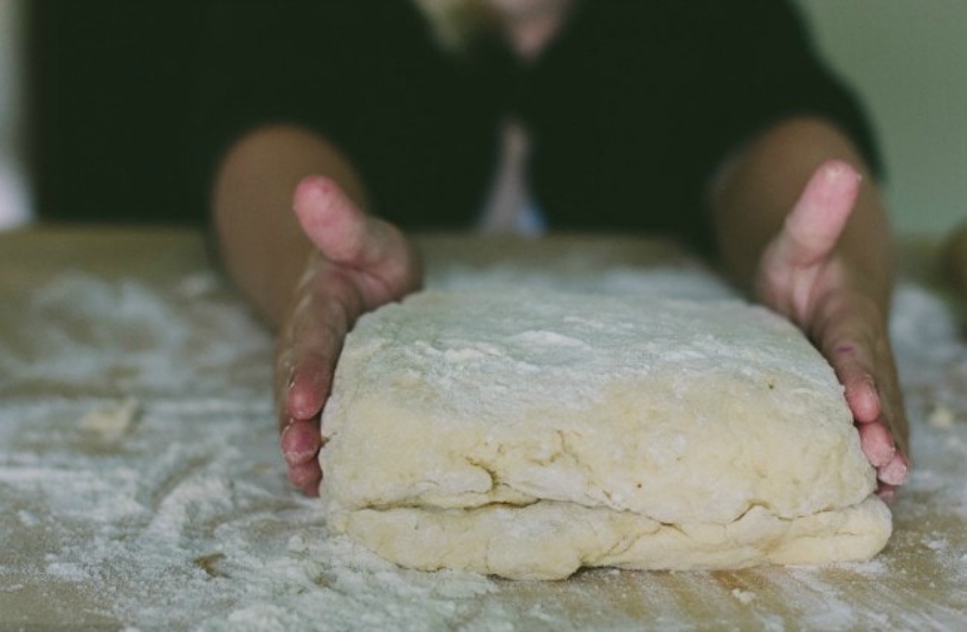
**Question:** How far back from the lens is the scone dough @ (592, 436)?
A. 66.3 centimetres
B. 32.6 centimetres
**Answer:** A

